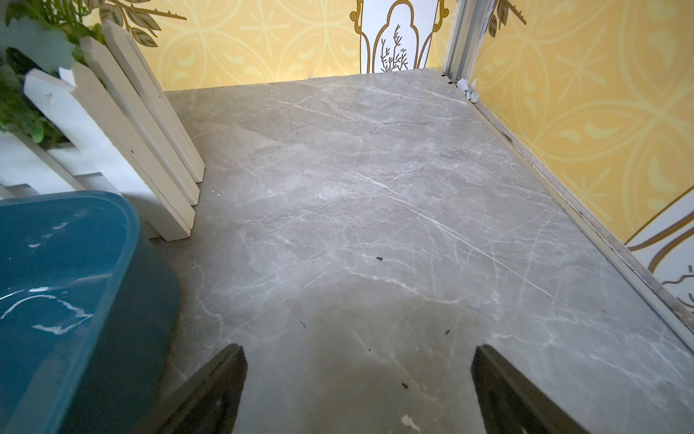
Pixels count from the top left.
Forward gap along the approach axis between gripper tips and the glossy teal plastic storage box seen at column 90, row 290? Give it in meters. Answer in a sentence. Along the gripper's pointing direction, the glossy teal plastic storage box lies ahead of the fingertips by 0.069 meters.
what's the side-to-side gap from the fingers to the glossy teal plastic storage box
Give it in meters. Answer in a sentence. The side-to-side move that centers the gripper on the glossy teal plastic storage box is 0.188 meters left.
